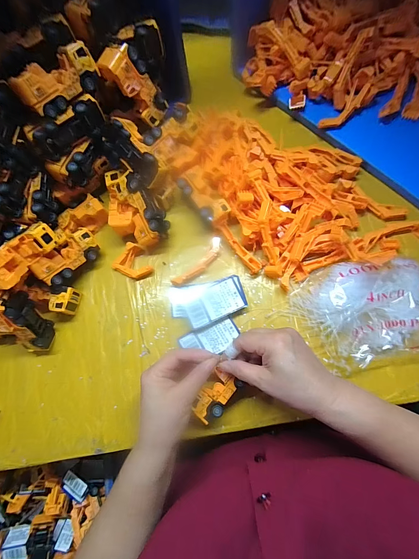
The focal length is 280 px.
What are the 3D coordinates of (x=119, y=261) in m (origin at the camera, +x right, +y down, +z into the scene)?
(-0.140, -0.024, 0.424)

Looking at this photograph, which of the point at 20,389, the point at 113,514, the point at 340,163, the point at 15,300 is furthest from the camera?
the point at 340,163

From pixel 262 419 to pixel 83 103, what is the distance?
465 mm

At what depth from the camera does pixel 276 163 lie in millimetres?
438

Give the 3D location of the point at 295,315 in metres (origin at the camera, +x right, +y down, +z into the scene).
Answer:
(0.118, 0.053, 0.387)

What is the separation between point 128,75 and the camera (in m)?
0.367

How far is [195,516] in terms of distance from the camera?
0.759 ft

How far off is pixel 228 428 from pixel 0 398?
0.335 m

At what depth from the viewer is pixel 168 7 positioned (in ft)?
1.227

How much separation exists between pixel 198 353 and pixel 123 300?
0.162 m

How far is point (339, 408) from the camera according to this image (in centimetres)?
25.4

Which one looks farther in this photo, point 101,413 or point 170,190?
point 170,190

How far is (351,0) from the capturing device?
0.432 m

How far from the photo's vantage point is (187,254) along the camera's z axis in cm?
42.8

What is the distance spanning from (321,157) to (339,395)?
34.3 cm

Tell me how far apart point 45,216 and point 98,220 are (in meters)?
0.079

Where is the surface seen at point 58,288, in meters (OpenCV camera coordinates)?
(-0.215, 0.015, 0.384)

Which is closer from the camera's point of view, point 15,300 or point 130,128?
point 15,300

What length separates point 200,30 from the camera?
1.773 feet

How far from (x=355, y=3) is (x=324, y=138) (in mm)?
168

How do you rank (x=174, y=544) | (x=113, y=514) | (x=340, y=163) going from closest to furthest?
(x=174, y=544) → (x=113, y=514) → (x=340, y=163)

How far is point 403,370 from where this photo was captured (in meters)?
0.362

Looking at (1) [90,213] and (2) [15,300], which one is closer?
(2) [15,300]
